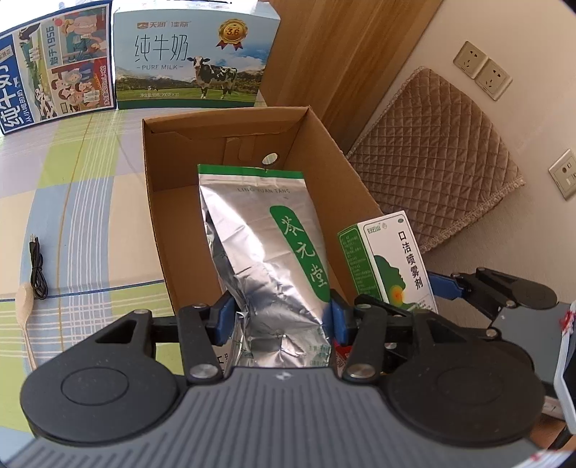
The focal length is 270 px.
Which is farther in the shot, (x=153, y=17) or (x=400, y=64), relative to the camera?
(x=400, y=64)

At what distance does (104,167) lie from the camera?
1.122 feet

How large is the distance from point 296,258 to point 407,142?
691 mm

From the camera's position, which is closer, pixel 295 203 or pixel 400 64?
pixel 295 203

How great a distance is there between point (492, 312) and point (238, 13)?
0.48 m

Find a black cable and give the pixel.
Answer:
[37,268]

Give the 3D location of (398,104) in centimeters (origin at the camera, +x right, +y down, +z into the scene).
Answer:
(33.3, -35.8, 66.4)

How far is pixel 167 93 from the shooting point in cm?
41.2

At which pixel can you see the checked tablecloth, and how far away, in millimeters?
(72,201), 299 millimeters

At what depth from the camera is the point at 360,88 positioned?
2.362 ft

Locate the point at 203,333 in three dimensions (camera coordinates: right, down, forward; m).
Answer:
(-0.026, 0.035, 0.082)

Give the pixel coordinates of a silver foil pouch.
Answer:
[266,252]

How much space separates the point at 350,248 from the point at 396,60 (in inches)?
29.52

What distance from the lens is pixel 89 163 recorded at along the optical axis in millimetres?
336

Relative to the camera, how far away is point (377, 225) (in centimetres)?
19.8

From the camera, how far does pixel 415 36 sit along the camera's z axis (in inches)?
22.23

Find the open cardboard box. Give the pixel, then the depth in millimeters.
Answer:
[173,194], 351 millimeters

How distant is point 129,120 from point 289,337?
471 millimetres

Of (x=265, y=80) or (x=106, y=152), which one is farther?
(x=265, y=80)

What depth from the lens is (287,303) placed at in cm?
11.6

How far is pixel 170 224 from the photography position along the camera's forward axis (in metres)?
0.33

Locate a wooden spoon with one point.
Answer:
(25, 309)
